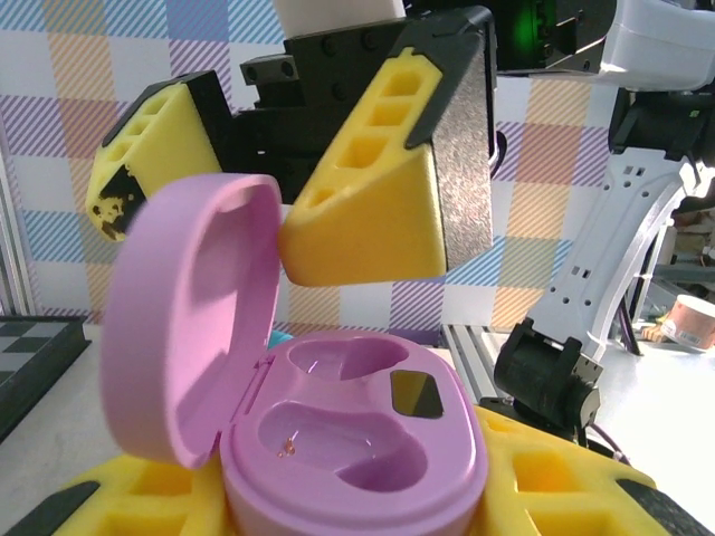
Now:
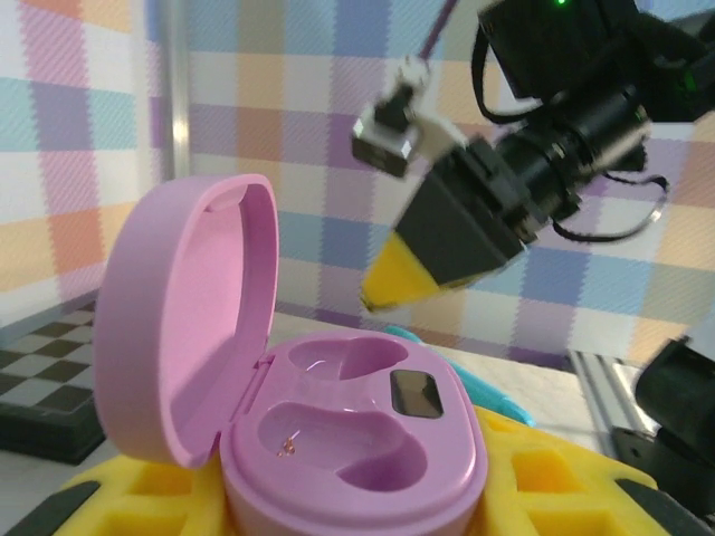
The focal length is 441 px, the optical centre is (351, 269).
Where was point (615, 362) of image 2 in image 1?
[481, 331]
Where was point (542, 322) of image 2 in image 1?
[415, 302]
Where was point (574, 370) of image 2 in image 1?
[448, 344]
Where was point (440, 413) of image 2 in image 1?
on the gripper
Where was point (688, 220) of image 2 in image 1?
[530, 195]
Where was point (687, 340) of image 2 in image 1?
[533, 322]
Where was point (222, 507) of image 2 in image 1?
on the gripper
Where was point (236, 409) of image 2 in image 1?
on the gripper
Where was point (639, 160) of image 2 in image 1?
moved
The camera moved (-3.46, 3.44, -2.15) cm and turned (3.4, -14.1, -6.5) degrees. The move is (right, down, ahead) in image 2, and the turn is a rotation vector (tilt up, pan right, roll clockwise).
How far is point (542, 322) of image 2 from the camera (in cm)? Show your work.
Match in image 1: (415, 302)
Lens distortion: small
Without the rotation = (415, 302) rotated by (-3.4, 14.1, 6.5) degrees = (527, 346)
Parallax in y = 346 − 322 = 24 px
Pixels from centre = 346 − 269 = 77 px
Depth = (focal length × move down − pixels from centre × move ahead) / parallax = (441 × 3.44 − 77 × (-2.15)) / 24 = (1517.04 − (-165.55)) / 24 = 1682.59 / 24 = 70.1 cm
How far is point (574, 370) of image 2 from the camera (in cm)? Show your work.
Match in image 1: (448, 344)
Lens distortion: small
Without the rotation = (448, 344) rotated by (-3.4, 14.1, 6.5) degrees = (561, 398)
Parallax in y = 398 − 370 = 28 px
Pixels from centre = 398 − 269 = 129 px
Depth = (focal length × move down − pixels from centre × move ahead) / parallax = (441 × 3.44 − 129 × (-2.15)) / 28 = (1517.04 − (-277.35)) / 28 = 1794.39 / 28 = 64.1 cm
